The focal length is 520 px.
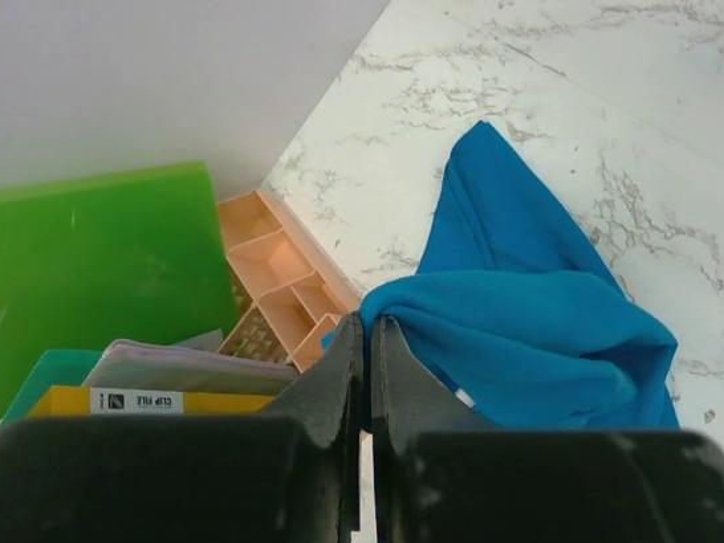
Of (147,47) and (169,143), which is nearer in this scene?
(147,47)

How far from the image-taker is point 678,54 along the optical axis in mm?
452

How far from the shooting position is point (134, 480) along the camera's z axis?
1.26 inches

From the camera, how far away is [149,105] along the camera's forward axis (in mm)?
563

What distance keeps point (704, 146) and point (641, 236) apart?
0.091 metres

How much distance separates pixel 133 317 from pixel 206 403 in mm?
200

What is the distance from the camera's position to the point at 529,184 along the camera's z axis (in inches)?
19.48

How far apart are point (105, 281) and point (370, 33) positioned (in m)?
0.441

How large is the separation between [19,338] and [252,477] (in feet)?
1.888

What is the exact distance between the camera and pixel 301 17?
1.975ft

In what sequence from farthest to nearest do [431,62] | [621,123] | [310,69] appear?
[310,69]
[431,62]
[621,123]

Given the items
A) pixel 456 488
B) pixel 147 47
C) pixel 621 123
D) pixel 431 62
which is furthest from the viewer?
pixel 431 62

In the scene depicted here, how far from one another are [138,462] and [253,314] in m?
0.561

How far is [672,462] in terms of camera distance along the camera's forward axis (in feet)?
0.104

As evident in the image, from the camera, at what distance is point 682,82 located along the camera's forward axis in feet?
1.464

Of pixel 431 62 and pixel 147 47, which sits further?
pixel 431 62

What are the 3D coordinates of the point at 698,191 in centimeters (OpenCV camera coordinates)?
(28.4, -6.8, 42.6)

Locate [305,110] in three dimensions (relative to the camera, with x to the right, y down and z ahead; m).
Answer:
(-0.075, -0.216, 0.692)

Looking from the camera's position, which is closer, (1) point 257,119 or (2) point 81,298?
(2) point 81,298

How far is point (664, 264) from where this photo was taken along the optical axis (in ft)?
1.416

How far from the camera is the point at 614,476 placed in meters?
0.031

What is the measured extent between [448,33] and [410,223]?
230 mm

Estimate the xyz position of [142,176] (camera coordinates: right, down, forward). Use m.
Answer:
(-0.231, -0.100, 0.549)
